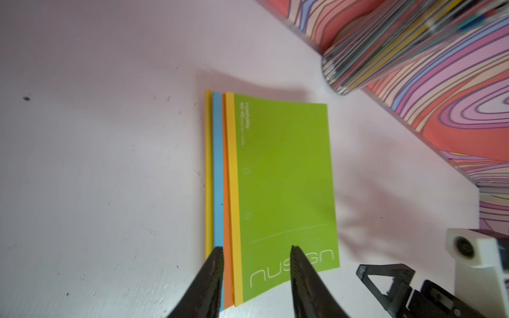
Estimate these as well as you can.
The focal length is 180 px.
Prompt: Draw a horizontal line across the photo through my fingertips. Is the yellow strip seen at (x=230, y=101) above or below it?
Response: Above

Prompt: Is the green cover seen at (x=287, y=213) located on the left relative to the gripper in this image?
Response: No

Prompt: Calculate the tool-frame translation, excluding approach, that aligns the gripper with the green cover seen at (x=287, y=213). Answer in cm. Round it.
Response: Right 4cm; down 7cm

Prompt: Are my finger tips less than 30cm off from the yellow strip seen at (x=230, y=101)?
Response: Yes

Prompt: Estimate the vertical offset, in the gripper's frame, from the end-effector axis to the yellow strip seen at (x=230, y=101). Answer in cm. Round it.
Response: Up 5cm

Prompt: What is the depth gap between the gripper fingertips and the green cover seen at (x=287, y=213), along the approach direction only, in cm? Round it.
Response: 11cm

